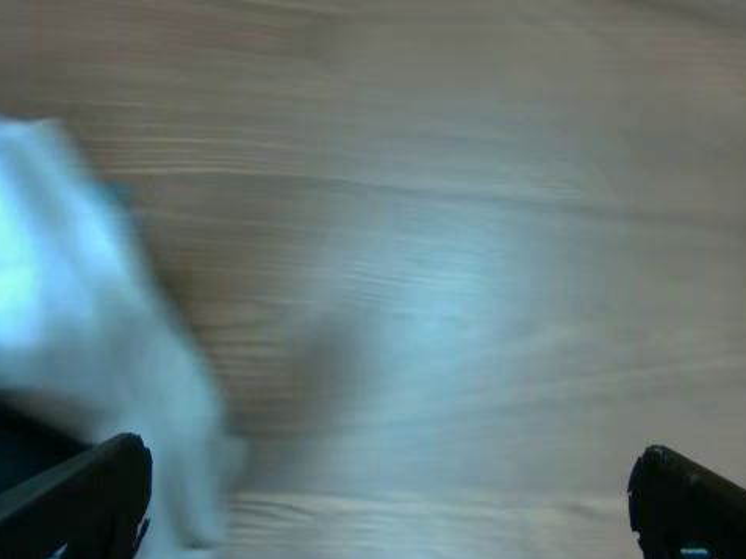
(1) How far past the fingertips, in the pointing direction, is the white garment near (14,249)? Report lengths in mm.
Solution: 137mm
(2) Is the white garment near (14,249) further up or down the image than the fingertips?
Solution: up
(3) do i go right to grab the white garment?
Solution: nope
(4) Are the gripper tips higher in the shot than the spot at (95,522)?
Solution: yep
